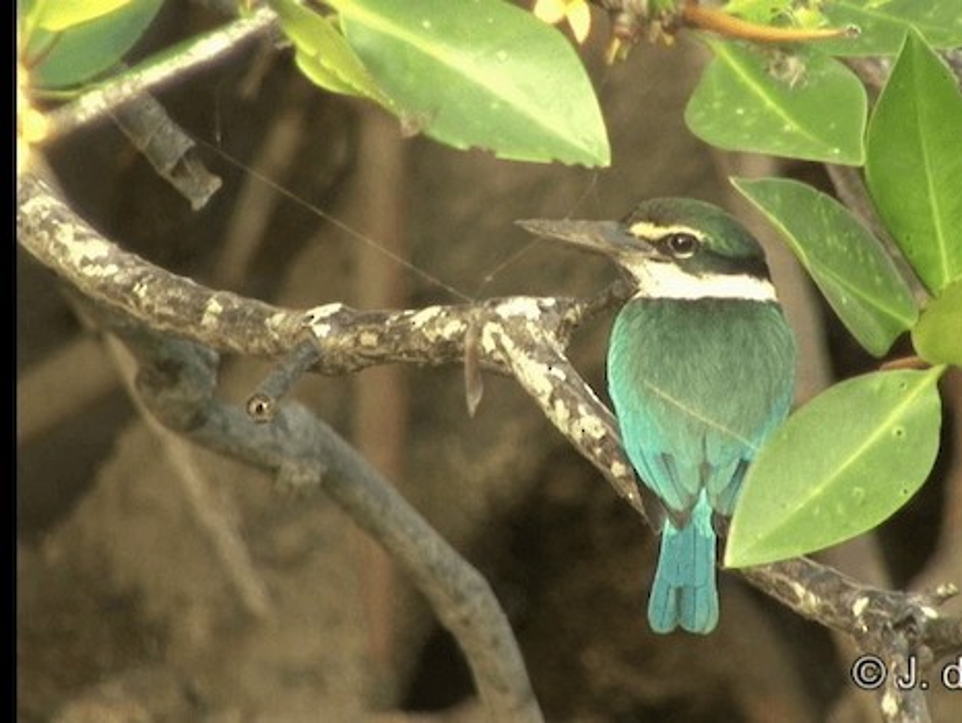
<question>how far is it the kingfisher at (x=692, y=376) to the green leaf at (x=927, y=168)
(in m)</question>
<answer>Somewhere around 0.15 metres.</answer>
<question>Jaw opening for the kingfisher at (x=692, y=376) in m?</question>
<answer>0.08 metres</answer>
